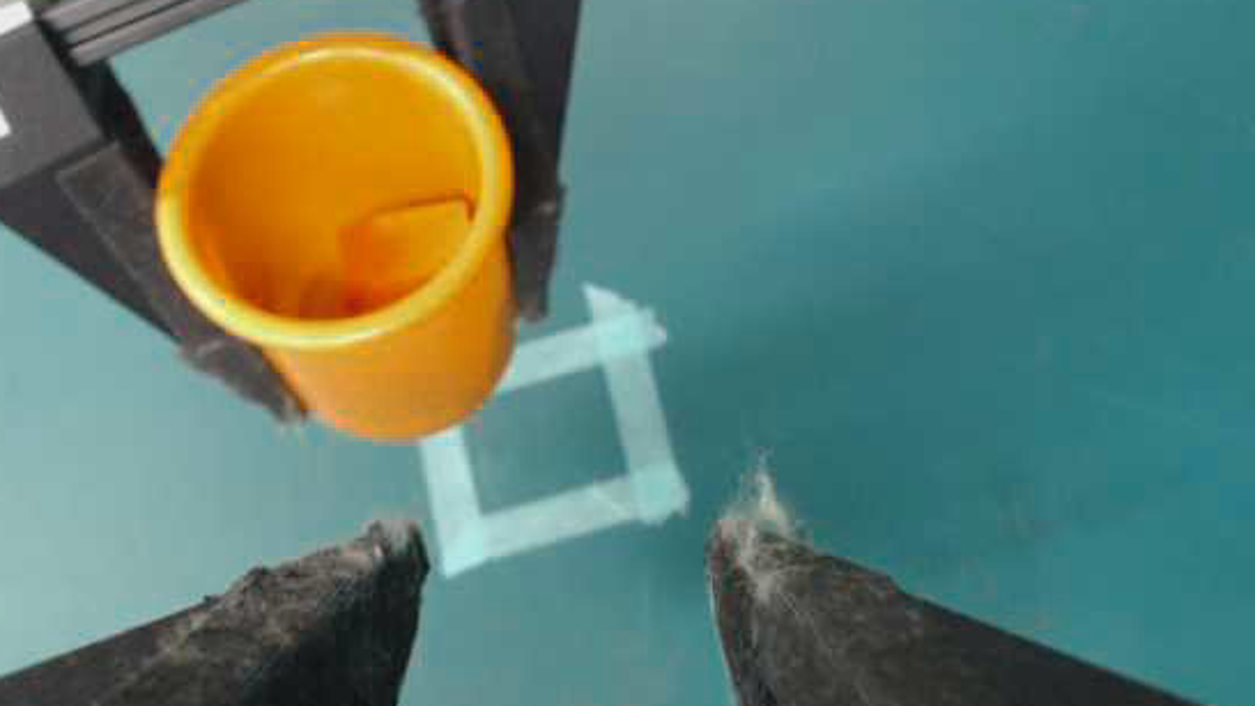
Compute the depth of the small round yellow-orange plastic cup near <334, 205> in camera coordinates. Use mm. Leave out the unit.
279
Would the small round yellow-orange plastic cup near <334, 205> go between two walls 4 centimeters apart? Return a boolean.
false
